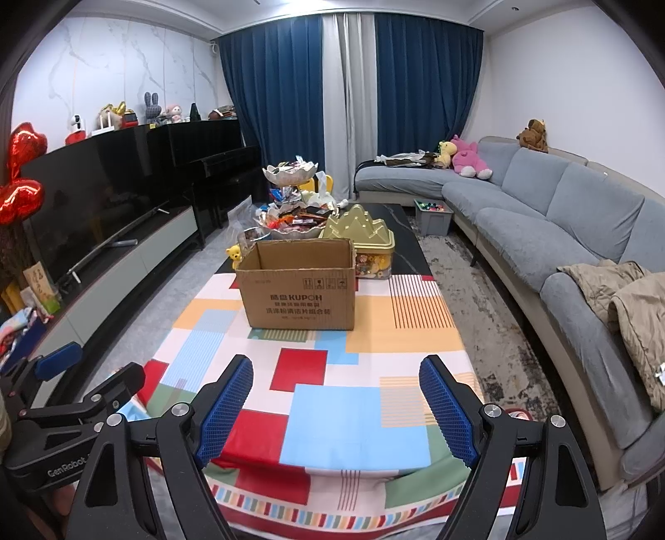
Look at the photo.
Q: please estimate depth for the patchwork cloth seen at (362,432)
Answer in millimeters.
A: Approx. 349 mm.
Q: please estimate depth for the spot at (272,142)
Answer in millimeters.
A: Approx. 2487 mm.
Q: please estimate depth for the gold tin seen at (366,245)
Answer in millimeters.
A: Approx. 647 mm.
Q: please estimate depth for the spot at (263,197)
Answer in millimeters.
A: Approx. 2800 mm.
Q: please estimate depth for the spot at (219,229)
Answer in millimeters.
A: Approx. 2291 mm.
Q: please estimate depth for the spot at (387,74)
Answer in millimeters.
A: Approx. 2003 mm.
